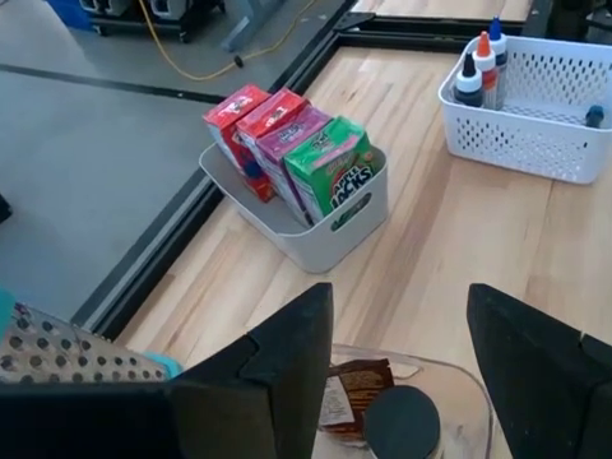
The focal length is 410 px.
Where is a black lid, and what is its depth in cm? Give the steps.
Location: (399, 421)
Opposite edges: (365, 422), (439, 422)
Size in the image = 439 - 365 = 74 px
Real size: about 4.3 cm
Distance = focal length * real size / size in the image = 410 * 4.3 / 74 = 23.8 cm
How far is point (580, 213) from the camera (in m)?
0.444
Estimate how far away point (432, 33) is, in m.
0.699
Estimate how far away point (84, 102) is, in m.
2.600
